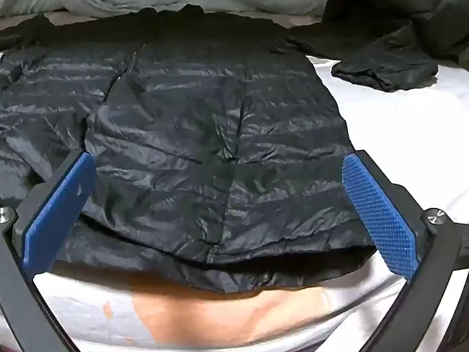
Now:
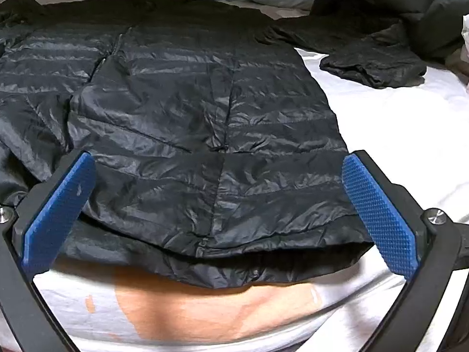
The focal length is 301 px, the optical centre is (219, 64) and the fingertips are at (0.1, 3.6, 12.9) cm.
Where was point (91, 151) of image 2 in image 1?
[107, 166]
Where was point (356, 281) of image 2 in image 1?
[366, 284]
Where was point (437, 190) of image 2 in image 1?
[447, 191]
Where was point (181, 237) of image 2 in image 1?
[192, 244]
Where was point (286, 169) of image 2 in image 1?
[295, 176]
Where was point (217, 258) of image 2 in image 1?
[227, 264]
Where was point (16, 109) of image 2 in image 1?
[35, 128]
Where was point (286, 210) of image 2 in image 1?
[293, 216]
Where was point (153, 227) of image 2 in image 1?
[165, 235]
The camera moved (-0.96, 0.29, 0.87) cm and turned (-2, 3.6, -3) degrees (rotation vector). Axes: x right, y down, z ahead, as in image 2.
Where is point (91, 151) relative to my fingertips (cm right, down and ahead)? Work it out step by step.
Match in image 1: (107, 166)
Lens distortion: too large to triangulate
Depth ≈ 18.9 cm
Right of the camera ≈ -8.8 cm
Down from the camera ≈ 6.0 cm
Offset = (right, down, depth) - fingertips = (-8.8, 6.0, 18.9) - (0.1, 3.6, 12.9) = (-8.9, 2.4, 6.0) cm
Between the fingers? no
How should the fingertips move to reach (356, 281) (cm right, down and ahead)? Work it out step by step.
Match in image 1: (366, 284)
Lens distortion: noticeable, but triangulation still works here
With the camera's turn undone = (366, 284) rotated by (2, -3.6, 3) degrees = (329, 269)
Disparity in x = 329 - 356 = -27 px
Pixels from centre = 329 - 219 = 110 px
Depth = (focal length × move right - pixels from centre × move ahead) / disparity = (301 × (-0.96) - 110 × 0.87) / (-27) = (-288.96 - 95.7) / (-27) = -384.66 / (-27) = 14.2 cm
Right of the camera ≈ 8.9 cm
Down from the camera ≈ 14.0 cm
Offset = (right, down, depth) - fingertips = (8.9, 14.0, 14.2) - (0.1, 3.6, 12.9) = (8.8, 10.4, 1.3) cm
Between the fingers? no
